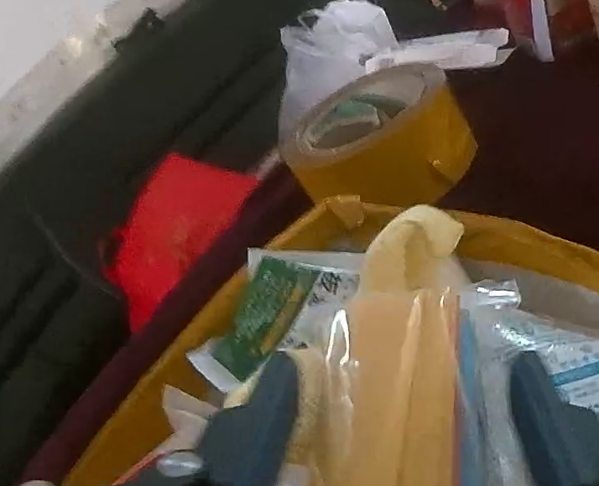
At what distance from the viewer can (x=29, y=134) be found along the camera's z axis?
1185 millimetres

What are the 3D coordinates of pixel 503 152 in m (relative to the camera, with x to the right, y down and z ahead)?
(0.112, -0.051, 0.268)

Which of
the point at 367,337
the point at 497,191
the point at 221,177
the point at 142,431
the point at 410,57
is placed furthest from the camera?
the point at 221,177

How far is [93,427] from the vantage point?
0.306m

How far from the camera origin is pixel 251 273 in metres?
0.226

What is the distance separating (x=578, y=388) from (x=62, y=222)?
3.638 feet

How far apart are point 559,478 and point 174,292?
326mm

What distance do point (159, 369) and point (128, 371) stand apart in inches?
4.97

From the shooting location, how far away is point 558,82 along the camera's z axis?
0.286 m

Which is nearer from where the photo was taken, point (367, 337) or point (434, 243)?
point (367, 337)

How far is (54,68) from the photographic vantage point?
3.893 feet

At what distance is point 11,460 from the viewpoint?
921mm

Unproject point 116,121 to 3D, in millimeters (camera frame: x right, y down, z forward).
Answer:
(-431, -272, 1117)

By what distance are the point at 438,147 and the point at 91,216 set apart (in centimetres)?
96.2

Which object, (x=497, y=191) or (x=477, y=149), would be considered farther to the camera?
(x=477, y=149)

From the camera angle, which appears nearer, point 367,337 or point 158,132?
point 367,337

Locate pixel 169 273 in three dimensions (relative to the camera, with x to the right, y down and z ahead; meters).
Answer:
(-0.206, 0.048, 0.793)

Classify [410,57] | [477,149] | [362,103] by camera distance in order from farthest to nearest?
[410,57]
[362,103]
[477,149]

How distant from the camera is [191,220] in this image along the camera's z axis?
0.802 metres

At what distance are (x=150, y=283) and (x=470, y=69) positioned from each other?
64.7 centimetres

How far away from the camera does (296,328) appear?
196 mm

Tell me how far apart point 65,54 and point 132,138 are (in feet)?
1.180

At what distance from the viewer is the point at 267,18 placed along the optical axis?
123.8 cm
